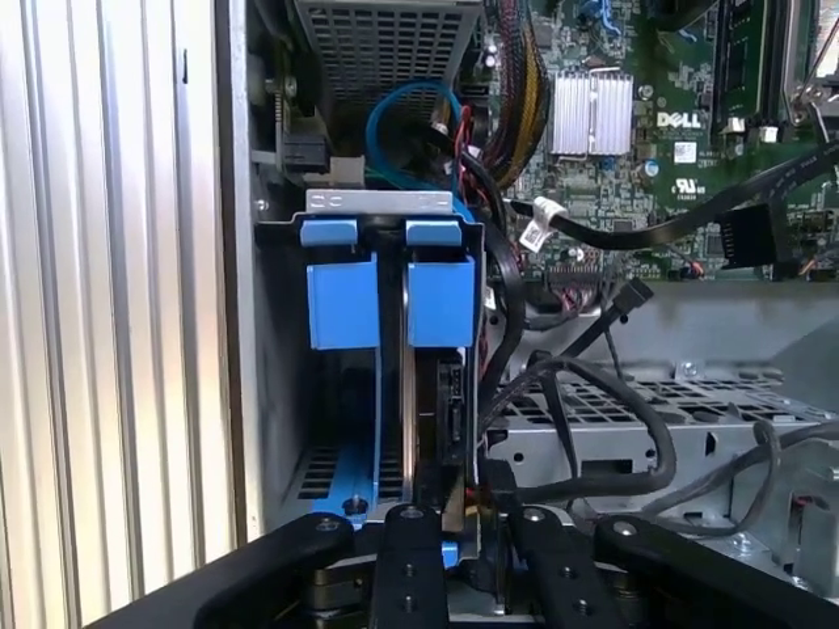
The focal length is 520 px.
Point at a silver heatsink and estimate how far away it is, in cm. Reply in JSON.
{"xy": [593, 101], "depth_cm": 28.1}
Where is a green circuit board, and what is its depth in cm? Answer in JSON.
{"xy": [607, 193], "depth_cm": 29.6}
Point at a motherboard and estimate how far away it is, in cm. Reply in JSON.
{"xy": [691, 88], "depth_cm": 29.1}
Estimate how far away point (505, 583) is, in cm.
10.9
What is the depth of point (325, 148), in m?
0.17
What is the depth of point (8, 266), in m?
0.29
